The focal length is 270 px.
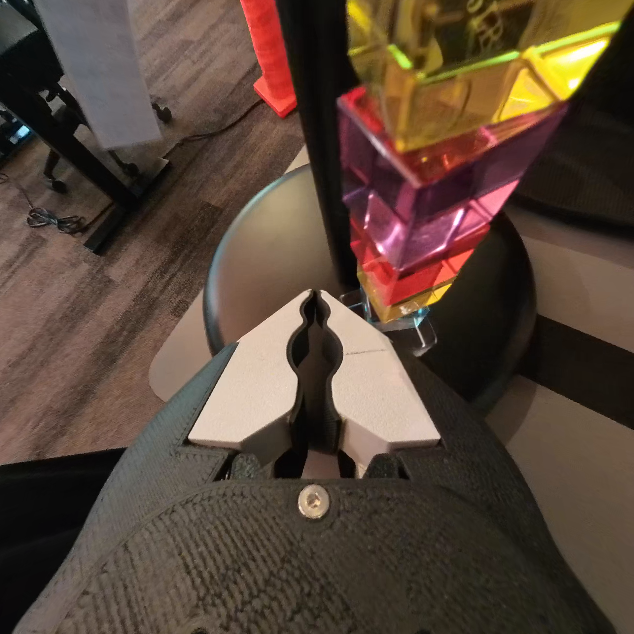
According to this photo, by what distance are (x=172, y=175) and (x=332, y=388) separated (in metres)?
1.582

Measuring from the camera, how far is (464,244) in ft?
0.254

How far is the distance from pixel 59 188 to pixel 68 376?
99.0 cm

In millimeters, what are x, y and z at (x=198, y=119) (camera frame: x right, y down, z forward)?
(-627, -1047, 1412)

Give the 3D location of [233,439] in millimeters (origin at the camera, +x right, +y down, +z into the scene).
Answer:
(-20, 30, 65)

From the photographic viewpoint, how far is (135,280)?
1.121 metres

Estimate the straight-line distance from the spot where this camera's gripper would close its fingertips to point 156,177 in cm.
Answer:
149.5

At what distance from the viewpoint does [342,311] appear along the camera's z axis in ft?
0.375

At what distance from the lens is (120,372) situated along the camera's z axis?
3.254 feet

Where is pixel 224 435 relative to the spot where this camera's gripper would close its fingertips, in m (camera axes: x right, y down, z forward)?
(-0.023, 0.043, -0.087)

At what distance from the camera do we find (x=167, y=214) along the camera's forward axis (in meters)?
1.217

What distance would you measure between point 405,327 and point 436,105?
0.358ft

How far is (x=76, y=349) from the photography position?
104.9 cm

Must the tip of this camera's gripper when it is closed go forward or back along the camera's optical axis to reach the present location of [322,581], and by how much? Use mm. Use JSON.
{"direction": "back", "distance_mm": 112}

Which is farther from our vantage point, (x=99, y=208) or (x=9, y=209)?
(x=9, y=209)

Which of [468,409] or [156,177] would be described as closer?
[468,409]

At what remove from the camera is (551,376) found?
17.8 cm

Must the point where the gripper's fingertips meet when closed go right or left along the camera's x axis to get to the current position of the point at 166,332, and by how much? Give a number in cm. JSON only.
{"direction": "left", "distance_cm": 57.6}

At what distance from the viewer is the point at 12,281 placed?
1218mm

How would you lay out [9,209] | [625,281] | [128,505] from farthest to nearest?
[9,209], [625,281], [128,505]

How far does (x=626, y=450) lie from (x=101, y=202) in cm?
180.8

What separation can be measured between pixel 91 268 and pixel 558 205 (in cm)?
153.6

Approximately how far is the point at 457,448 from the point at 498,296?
0.467 ft

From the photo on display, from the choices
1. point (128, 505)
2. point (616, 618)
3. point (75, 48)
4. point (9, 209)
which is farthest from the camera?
point (9, 209)

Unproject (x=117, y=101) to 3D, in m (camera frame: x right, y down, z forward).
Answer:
(-0.719, -0.776, 0.958)

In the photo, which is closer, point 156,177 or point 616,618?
point 616,618

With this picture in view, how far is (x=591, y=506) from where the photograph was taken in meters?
0.154
